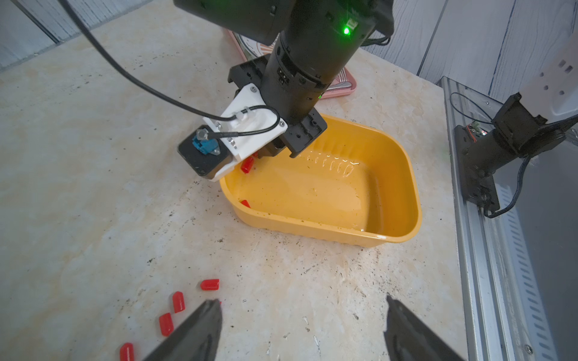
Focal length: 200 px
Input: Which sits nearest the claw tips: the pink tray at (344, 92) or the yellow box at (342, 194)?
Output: The yellow box
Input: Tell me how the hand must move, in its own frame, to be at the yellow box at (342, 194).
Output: Right 71 mm / down 56 mm / forward 207 mm
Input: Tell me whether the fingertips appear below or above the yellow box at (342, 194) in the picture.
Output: Below
